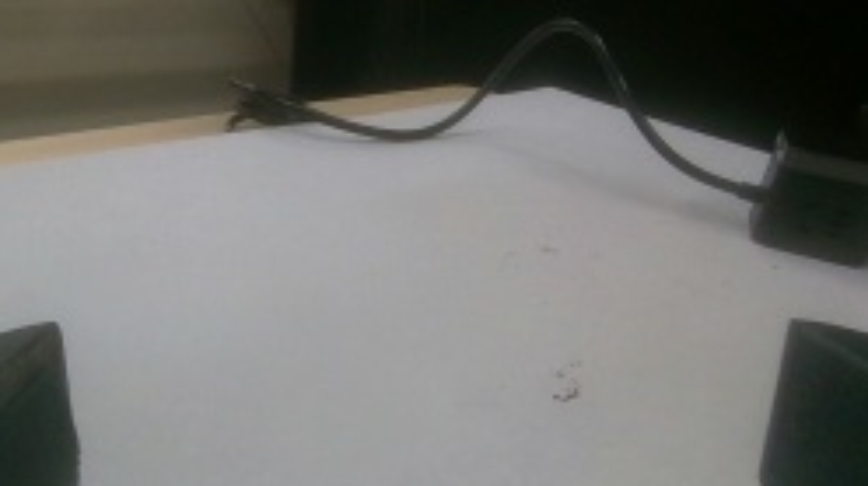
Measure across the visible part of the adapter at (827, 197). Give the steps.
Real span: about 5.1 cm
Edges: (810, 252), (840, 159)
Apparent span = sqrt((840 - 810)^2 + (252 - 159)^2) = 98 px
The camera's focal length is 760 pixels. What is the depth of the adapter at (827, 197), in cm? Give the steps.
Depth = focal length * real span / apparent span = 760 * 5.1 / 98 = 39.6 cm
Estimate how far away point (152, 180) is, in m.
0.413
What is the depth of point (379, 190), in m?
0.435
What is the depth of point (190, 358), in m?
0.272
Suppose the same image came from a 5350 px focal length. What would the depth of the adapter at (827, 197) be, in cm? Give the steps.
Depth = focal length * real span / apparent span = 5350 * 5.1 / 98 = 278.4 cm
